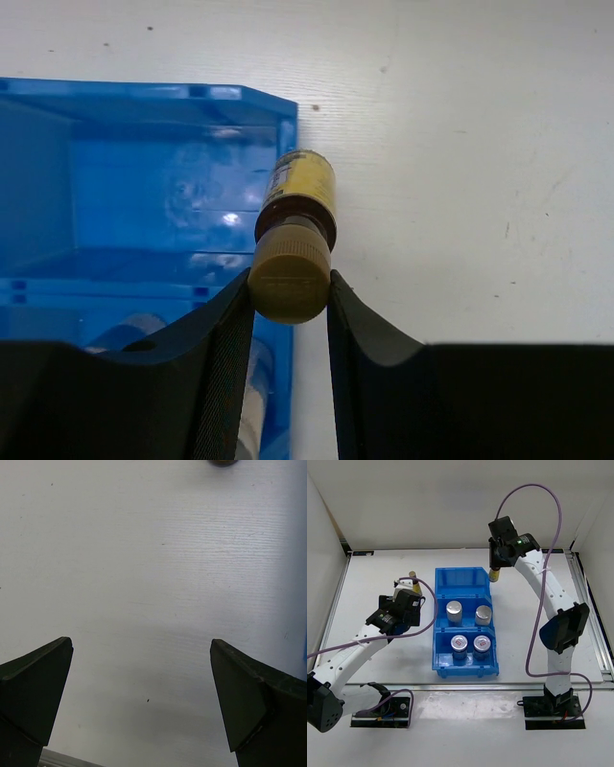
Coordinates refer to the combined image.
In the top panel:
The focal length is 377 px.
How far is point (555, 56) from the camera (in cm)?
35.8
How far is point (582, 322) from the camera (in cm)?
39.4
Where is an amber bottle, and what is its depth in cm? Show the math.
Pixel: (300, 187)
Opposite edges: (256, 230), (333, 242)
Size in the image = sqrt((333 - 256)^2 + (242 - 230)^2) = 78 px
Actual size ≈ 3.7 cm
Depth = focal length * actual size / size in the image = 377 * 3.7 / 78 = 17.9 cm
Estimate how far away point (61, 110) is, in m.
0.309
